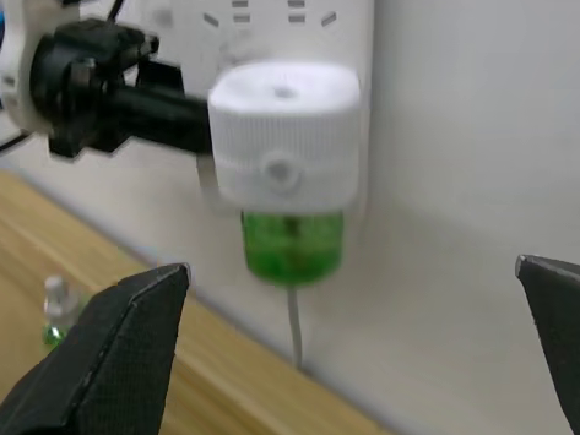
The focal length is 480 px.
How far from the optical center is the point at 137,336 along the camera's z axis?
3.01 inches

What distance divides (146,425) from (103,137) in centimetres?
18.6

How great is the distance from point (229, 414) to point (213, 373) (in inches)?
1.65

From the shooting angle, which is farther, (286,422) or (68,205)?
(68,205)

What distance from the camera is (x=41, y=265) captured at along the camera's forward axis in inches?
19.87

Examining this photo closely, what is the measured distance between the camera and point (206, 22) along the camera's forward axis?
0.695 feet

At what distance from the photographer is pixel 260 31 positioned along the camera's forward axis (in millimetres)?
206

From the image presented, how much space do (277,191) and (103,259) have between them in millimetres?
390

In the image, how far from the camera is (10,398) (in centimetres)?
6.4

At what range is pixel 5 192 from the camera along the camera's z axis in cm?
61.9

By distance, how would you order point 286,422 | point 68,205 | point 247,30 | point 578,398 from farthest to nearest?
point 68,205 → point 286,422 → point 247,30 → point 578,398

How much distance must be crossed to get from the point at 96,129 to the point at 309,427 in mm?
258

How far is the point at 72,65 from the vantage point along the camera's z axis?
21.4 centimetres

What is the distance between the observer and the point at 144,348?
0.079m

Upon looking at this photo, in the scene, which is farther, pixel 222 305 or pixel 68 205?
pixel 68 205

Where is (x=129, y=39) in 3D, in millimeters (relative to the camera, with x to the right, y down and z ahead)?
(-77, -86, 235)

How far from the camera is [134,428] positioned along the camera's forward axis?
0.243ft

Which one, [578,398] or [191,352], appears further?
[191,352]

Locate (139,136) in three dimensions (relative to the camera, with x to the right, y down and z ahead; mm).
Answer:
(-71, -38, 231)

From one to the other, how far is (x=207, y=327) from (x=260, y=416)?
0.333 feet

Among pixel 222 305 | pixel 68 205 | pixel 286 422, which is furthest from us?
pixel 68 205

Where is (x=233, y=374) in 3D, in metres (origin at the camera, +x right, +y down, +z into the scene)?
(-0.046, 0.129, 0.394)

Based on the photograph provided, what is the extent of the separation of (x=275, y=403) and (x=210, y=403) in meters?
0.050
